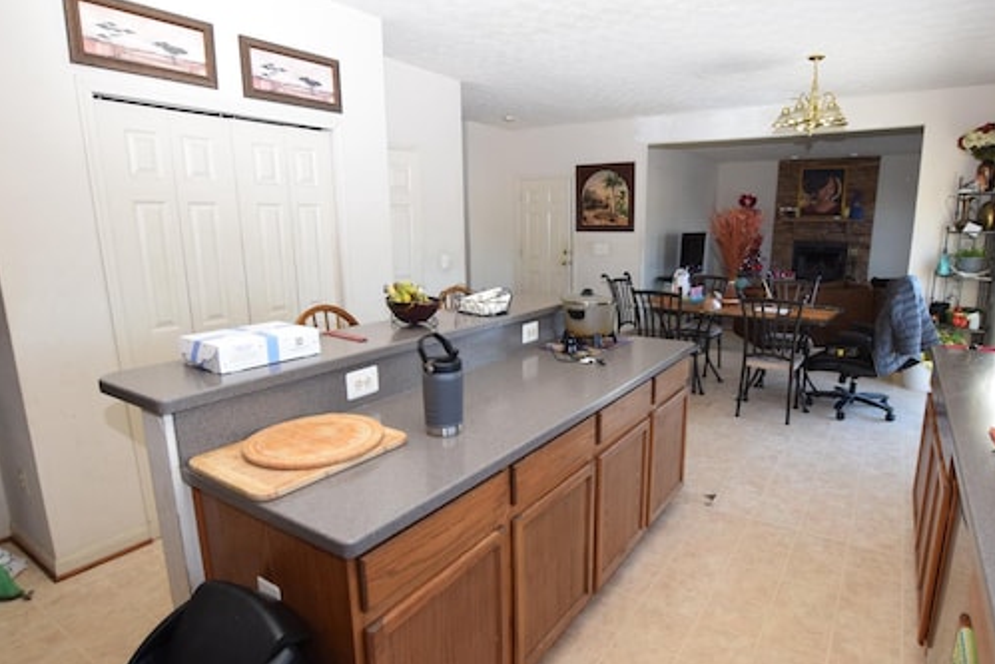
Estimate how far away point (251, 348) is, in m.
1.565
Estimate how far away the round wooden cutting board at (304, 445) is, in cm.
143.1
